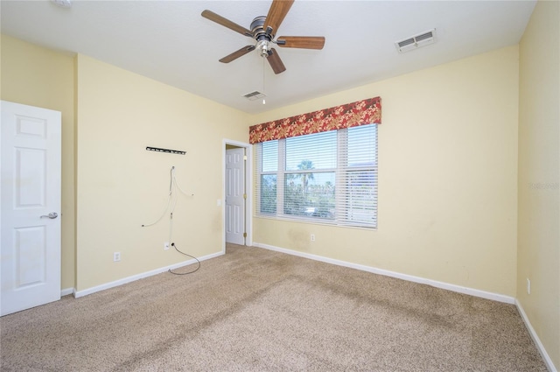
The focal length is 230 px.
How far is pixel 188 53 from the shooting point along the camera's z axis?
260 centimetres

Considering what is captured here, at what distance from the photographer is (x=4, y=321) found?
82.3 inches

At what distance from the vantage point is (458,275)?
2693mm

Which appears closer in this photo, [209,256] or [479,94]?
[479,94]

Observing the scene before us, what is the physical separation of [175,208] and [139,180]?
67 centimetres

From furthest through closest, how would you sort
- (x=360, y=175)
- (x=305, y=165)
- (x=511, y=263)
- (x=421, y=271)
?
(x=305, y=165) → (x=360, y=175) → (x=421, y=271) → (x=511, y=263)

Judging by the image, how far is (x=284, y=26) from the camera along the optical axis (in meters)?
2.15

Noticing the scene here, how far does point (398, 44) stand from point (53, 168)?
12.9 ft

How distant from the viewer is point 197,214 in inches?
151

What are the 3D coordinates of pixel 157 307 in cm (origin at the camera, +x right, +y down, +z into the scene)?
(-127, 126, 236)

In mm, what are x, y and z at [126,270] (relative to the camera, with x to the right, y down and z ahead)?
(-2018, 1115, 2979)

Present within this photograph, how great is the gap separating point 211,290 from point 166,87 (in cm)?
295

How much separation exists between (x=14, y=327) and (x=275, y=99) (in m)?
4.07

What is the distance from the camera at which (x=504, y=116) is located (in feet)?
8.03

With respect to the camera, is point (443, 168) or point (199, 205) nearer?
point (443, 168)

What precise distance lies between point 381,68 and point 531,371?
311 cm

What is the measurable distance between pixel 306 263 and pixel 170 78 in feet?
11.3

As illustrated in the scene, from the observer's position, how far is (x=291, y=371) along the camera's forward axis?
1535 millimetres

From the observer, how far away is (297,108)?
4125mm

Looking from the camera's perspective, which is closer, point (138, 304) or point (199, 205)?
point (138, 304)

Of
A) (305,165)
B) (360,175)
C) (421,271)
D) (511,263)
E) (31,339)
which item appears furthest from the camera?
(305,165)

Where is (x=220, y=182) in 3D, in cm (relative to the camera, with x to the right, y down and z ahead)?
(-111, -6, 420)

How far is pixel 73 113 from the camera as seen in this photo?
8.80 feet
